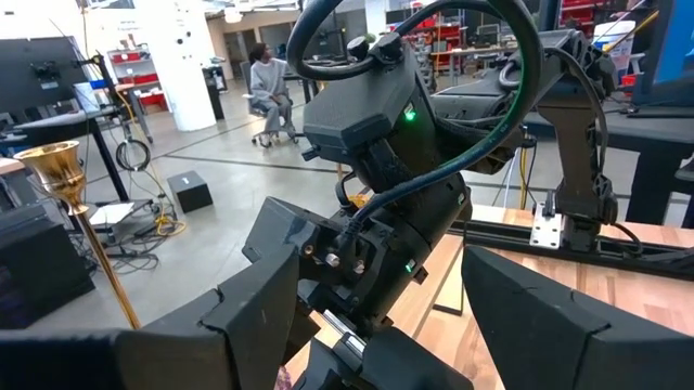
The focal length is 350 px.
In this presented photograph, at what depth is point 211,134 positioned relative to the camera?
5.424m

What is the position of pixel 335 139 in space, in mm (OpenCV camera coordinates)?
(-8, -31, 187)

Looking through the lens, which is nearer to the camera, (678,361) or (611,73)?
(678,361)

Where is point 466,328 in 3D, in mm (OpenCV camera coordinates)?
(180, 201, 538)

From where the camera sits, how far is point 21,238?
1.888 m

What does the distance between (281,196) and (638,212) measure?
2.657m

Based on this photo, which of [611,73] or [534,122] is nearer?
[611,73]

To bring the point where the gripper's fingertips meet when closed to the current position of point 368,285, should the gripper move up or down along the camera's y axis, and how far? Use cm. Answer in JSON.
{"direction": "down", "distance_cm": 3.2}

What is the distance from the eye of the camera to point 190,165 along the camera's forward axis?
4.306 m

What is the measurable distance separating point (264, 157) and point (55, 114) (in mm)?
1978

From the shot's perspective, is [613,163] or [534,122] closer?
[534,122]

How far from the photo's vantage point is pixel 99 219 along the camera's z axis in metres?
2.833

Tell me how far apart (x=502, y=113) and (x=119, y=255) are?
295.2cm

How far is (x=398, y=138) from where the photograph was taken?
0.193 meters

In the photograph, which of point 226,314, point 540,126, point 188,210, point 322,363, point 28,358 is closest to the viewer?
point 28,358

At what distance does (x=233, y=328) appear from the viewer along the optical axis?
0.061 m

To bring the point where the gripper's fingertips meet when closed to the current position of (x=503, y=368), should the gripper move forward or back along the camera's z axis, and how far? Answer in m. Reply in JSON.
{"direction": "back", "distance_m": 0.025}

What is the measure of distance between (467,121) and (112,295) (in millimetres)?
2535

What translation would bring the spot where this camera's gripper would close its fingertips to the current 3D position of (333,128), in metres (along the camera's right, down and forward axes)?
(-0.019, -0.056, 0.077)

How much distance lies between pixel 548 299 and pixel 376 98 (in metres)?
0.138

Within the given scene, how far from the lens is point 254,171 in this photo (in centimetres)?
385.0

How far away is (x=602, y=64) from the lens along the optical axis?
0.387m

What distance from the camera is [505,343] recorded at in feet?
0.272

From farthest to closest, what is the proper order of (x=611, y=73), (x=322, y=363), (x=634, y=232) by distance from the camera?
(x=634, y=232), (x=611, y=73), (x=322, y=363)

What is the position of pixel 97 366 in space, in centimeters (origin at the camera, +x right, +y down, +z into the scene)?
(-2.6, 1.8, 3.6)

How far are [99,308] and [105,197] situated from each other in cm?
177.4

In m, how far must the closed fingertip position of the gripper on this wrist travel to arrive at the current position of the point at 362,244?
0.089
